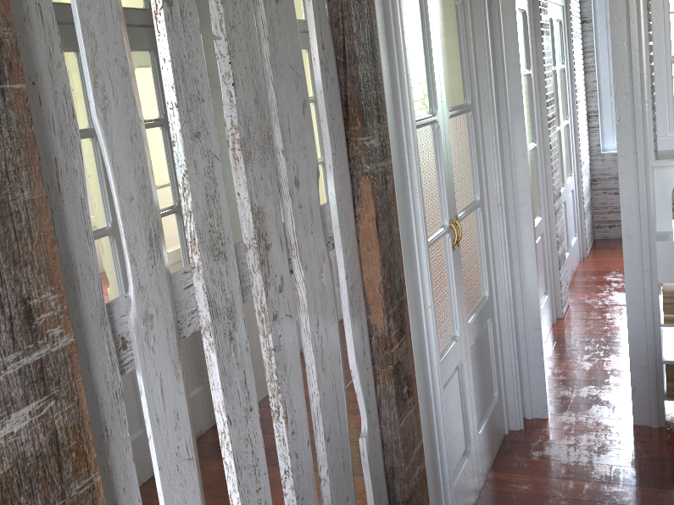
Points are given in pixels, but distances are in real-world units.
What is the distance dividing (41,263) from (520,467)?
8.92 feet

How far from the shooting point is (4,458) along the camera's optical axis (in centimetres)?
89

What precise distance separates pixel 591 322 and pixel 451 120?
247 centimetres

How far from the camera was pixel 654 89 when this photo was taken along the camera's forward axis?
3.31m

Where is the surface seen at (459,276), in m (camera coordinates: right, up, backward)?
(0.47, -0.09, -2.89)

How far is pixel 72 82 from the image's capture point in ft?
15.1

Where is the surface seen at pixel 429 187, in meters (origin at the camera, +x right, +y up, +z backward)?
(0.32, 0.23, -2.63)

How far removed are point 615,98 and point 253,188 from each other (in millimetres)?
2199

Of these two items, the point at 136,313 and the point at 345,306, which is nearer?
the point at 136,313

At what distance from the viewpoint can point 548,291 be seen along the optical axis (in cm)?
480

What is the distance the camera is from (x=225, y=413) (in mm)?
1400

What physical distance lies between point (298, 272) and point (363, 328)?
0.38 m

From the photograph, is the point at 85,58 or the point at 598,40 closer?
the point at 85,58

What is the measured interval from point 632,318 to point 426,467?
4.97 ft

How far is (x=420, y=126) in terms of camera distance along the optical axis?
8.31 ft

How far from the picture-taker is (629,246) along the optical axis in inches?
130

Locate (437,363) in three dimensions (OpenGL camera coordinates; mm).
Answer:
(317, -350, -2382)

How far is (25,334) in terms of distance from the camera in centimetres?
92

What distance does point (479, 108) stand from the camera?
3223 mm

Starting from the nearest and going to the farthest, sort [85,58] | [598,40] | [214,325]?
[85,58] < [214,325] < [598,40]

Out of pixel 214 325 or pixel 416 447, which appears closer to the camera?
pixel 214 325

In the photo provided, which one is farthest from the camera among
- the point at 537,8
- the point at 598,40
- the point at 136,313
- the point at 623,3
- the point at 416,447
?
the point at 598,40

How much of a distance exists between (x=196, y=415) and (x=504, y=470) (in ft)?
5.16
